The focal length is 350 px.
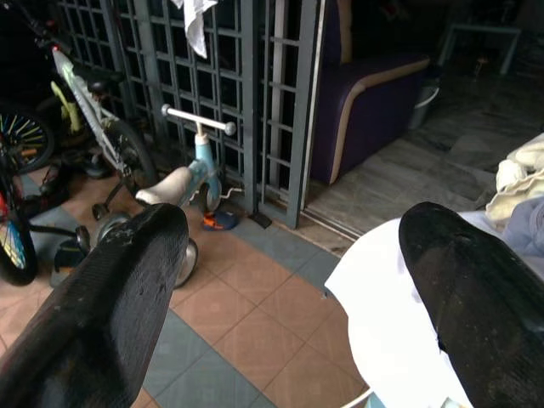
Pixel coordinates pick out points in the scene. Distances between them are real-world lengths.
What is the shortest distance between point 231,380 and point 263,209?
0.669 meters

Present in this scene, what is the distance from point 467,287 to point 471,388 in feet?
0.072

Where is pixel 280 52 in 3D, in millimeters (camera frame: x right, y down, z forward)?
(21, -485, 1109)

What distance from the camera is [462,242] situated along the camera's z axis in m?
0.075

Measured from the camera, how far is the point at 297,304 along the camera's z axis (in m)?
1.086

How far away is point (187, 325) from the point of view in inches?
40.05

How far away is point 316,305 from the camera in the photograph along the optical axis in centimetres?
108.4

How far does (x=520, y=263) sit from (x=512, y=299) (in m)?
0.010

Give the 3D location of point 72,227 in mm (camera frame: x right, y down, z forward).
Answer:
(-779, 92, 1335)

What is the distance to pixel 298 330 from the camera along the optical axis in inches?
40.05

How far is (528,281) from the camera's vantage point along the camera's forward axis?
0.063m

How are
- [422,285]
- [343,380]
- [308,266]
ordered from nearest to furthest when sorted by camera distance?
[422,285] → [343,380] → [308,266]

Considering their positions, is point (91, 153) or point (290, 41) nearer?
point (290, 41)

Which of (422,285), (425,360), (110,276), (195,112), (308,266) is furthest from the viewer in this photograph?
(195,112)

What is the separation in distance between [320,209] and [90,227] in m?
0.910

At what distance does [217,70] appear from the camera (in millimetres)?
1238

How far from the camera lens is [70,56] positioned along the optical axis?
4.820ft

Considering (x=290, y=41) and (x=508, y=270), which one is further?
(x=290, y=41)

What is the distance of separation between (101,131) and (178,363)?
0.937 meters

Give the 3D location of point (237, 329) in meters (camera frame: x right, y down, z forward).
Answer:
(-0.108, 0.368, 1.015)

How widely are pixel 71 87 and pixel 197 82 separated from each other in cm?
59.3

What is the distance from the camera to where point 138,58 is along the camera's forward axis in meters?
1.498

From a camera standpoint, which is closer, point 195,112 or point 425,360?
point 425,360
